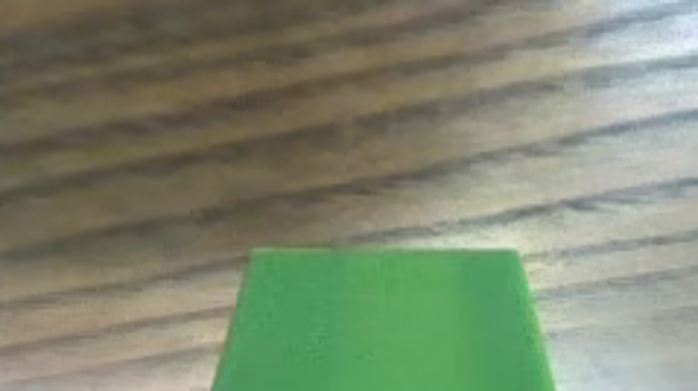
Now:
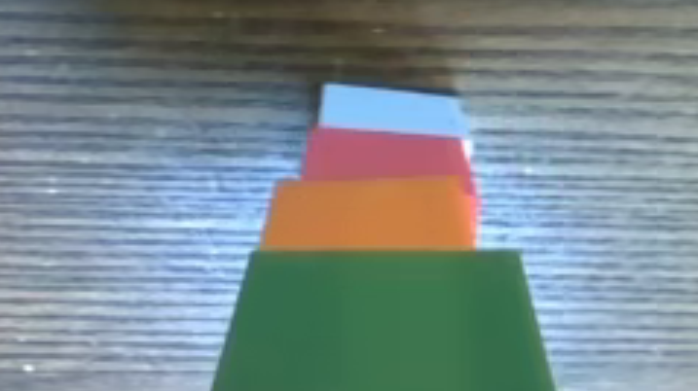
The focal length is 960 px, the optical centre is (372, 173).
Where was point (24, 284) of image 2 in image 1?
out of view
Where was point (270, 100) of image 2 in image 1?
out of view
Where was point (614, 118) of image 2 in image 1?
out of view
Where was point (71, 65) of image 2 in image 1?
out of view
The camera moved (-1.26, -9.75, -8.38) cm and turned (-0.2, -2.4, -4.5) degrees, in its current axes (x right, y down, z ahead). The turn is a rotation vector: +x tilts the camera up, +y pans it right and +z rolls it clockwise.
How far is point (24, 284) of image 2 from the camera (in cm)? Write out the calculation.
In image 1: out of view, so can't triangulate
Estimated depth ~ 19.6 cm
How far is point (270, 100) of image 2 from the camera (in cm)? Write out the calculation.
In image 1: out of view, so can't triangulate
Estimated depth ~ 18.4 cm
